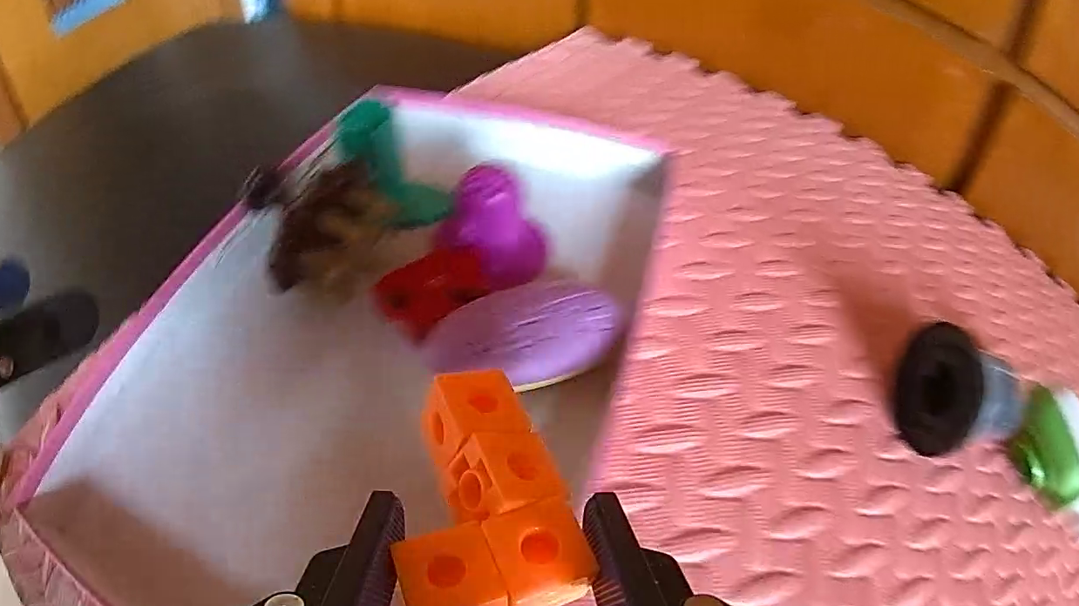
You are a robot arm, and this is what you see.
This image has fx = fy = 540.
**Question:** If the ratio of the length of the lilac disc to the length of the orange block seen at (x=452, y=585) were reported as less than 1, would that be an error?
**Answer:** yes

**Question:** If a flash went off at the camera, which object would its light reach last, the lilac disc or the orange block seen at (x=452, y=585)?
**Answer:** the lilac disc

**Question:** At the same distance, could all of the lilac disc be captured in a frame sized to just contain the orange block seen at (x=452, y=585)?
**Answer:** no

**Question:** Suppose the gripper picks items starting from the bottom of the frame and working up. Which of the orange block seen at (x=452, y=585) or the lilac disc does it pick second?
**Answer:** the lilac disc

